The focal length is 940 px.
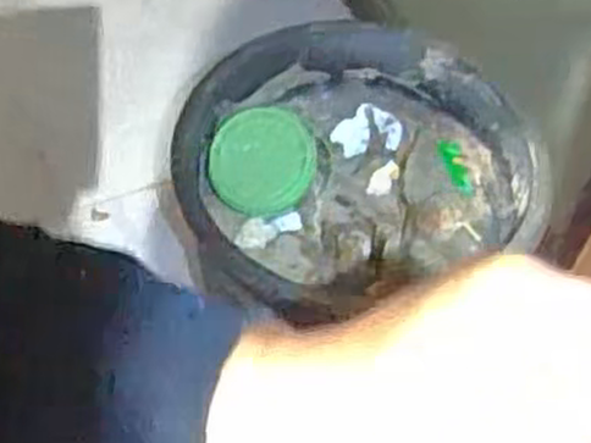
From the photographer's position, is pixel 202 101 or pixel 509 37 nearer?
pixel 202 101

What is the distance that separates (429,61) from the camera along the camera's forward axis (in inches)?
37.81

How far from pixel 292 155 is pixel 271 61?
0.128 metres

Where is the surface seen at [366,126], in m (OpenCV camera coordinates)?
(0.071, -0.094, 0.946)

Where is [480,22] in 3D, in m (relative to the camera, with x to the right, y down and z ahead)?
(0.344, -0.367, 1.775)

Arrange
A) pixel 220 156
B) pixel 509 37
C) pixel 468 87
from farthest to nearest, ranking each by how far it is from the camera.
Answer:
pixel 509 37 > pixel 468 87 > pixel 220 156

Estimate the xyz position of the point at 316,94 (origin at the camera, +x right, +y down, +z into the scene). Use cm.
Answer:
(2.2, -13.0, 98.9)

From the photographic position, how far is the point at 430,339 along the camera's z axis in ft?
0.915

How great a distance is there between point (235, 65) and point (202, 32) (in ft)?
2.298

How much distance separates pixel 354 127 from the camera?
0.944m

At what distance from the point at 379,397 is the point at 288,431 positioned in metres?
0.031

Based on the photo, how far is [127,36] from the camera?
5.289 feet

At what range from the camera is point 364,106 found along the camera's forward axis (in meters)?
0.944

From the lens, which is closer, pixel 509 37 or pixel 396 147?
pixel 396 147

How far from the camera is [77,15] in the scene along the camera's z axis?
1.606 m

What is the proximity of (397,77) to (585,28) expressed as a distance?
877 mm

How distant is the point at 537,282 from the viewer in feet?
0.880

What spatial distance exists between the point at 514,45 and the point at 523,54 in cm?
2.4

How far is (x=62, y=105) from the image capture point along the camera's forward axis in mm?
1622

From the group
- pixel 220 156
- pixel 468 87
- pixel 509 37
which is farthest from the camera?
pixel 509 37

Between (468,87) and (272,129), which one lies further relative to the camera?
(468,87)

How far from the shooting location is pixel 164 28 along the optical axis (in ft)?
5.324

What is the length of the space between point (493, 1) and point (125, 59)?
68.8 cm
